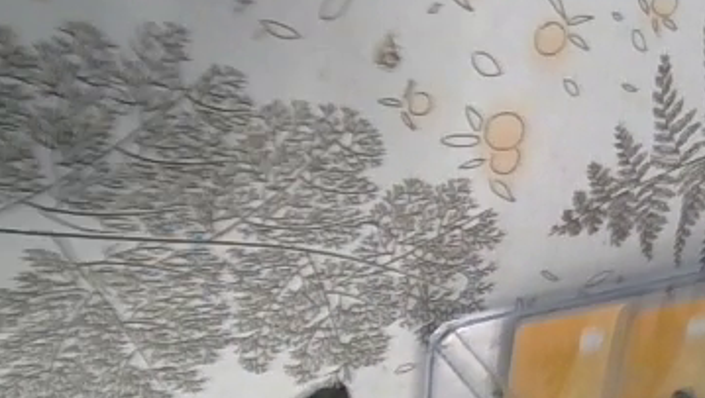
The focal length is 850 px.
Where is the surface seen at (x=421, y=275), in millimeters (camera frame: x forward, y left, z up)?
(213, -18, -19)

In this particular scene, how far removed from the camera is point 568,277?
9.13 inches

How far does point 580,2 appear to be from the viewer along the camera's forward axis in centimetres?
19.9

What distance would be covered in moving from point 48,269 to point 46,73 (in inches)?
1.53

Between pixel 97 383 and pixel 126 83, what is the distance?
0.218 feet

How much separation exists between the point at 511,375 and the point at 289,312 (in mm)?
73

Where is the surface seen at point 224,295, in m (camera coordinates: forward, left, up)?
(0.196, 0.028, -0.022)

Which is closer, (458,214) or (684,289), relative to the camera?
(458,214)

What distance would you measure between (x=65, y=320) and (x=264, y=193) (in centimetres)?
4.8

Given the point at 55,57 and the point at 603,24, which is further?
the point at 603,24

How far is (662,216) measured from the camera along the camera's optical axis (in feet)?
0.775

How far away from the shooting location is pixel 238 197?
0.615 ft

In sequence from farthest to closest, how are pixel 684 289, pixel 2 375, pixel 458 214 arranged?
pixel 684 289 → pixel 458 214 → pixel 2 375

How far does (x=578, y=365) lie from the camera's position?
0.244 m

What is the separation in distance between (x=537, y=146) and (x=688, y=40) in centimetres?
5.0

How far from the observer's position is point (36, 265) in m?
0.178

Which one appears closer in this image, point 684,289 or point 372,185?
point 372,185

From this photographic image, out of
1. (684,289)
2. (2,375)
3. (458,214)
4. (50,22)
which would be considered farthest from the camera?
(684,289)

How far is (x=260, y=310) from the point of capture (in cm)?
20.0

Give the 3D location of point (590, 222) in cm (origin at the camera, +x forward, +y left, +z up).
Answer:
(22.7, -6.5, -0.6)

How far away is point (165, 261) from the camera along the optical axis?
18.7 centimetres

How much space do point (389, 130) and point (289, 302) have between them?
0.153 ft

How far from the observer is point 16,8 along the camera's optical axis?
16.0 centimetres
